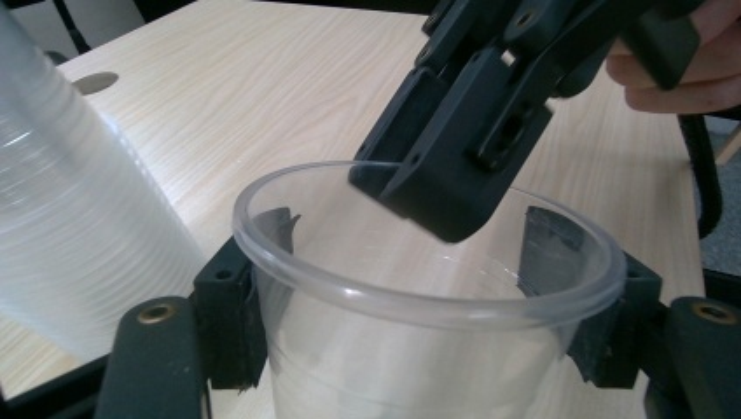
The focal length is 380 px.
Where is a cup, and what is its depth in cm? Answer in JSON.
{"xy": [420, 327], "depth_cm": 5.7}
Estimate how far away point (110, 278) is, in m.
0.142
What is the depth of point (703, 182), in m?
0.237
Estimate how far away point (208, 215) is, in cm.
23.8
